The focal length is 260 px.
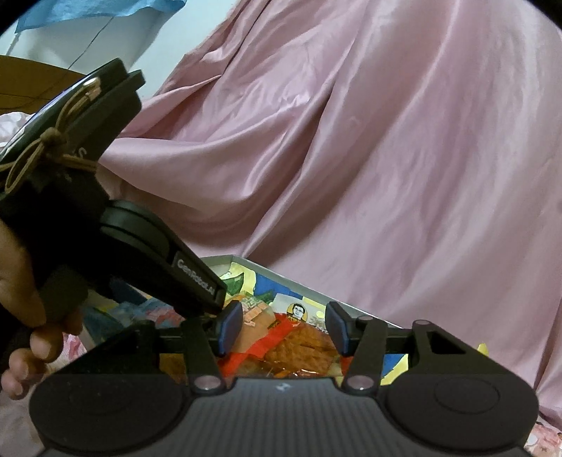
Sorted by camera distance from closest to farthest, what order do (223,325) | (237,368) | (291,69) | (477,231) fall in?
(223,325)
(237,368)
(477,231)
(291,69)

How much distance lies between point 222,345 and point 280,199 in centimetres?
28.5

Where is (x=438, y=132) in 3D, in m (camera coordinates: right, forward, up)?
(0.260, 0.355, 0.190)

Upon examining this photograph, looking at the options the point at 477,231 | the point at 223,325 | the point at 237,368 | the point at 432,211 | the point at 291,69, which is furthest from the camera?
the point at 291,69

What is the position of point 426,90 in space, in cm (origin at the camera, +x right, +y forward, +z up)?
(26.8, 37.2, 28.8)

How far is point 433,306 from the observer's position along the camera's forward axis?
1.103ft

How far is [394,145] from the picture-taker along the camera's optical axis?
1.316 ft

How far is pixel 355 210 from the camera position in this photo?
0.418m

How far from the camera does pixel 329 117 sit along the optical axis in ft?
1.059

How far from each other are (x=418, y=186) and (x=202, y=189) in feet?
1.064

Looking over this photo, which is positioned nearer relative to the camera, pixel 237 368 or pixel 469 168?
pixel 237 368

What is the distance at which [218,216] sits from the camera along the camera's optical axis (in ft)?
1.161

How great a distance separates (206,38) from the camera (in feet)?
1.132

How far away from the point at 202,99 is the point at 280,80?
14.2 centimetres

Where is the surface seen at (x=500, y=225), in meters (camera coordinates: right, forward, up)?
(0.309, 0.276, 0.027)

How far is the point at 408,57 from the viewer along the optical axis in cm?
33.0

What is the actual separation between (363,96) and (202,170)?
0.811 feet

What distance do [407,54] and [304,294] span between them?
0.437 metres

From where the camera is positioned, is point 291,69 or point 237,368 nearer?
point 237,368

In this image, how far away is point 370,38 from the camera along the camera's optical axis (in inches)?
11.46

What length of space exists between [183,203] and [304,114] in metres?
0.209

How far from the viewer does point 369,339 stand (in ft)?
0.259

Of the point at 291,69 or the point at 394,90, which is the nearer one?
the point at 394,90
